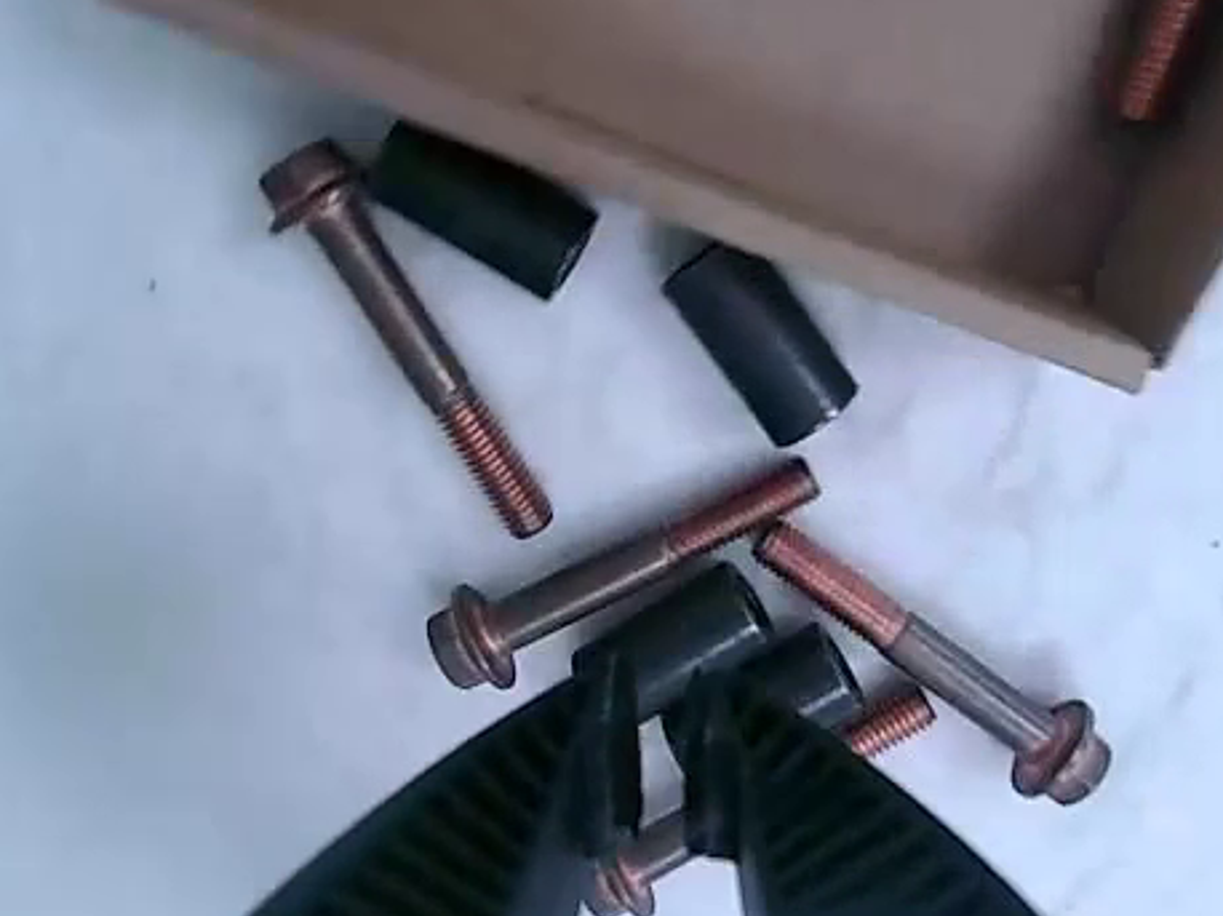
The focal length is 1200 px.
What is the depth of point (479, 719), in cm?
23.0
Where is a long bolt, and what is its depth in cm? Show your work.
Position in the image: (1064, 759)
Edge pixels: (843, 561), (1096, 787)
Size in pixels = √((1096 − 843)² + (787 − 561)²) = 339 px
Actual size ≈ 6.2 cm
Distance = focal length × actual size ÷ size in pixels = 1200 × 6.2 ÷ 339 = 21.9 cm
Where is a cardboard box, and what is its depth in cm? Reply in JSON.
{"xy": [837, 78], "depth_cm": 19.5}
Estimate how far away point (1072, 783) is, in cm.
21.9
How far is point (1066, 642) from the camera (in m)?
0.225
